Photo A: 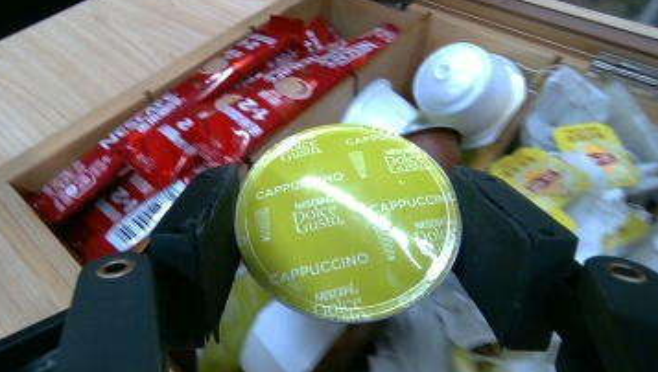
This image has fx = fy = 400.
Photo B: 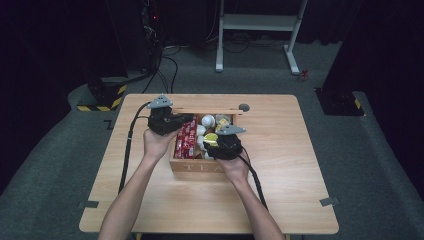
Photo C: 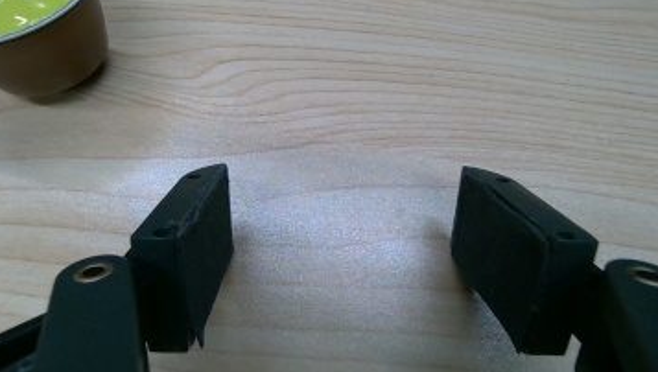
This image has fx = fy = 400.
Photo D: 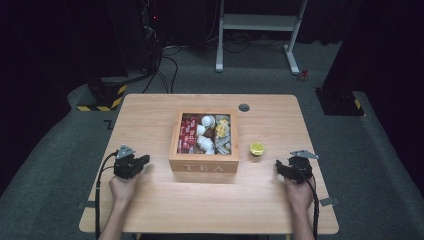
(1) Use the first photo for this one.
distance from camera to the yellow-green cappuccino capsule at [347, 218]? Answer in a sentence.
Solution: The range from the camera to the yellow-green cappuccino capsule at [347, 218] is 82mm.
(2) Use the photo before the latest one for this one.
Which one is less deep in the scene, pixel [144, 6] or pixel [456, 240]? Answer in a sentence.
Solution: Out of pixel [144, 6] and pixel [456, 240], closest to the camera is pixel [456, 240].
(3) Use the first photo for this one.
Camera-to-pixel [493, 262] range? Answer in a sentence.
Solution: Relative to the camera, pixel [493, 262] sits at a depth of 80mm.
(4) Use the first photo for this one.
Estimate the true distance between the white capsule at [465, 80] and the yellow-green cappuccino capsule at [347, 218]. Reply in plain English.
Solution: Straight-line distance, the white capsule at [465, 80] to the yellow-green cappuccino capsule at [347, 218]: 129mm.
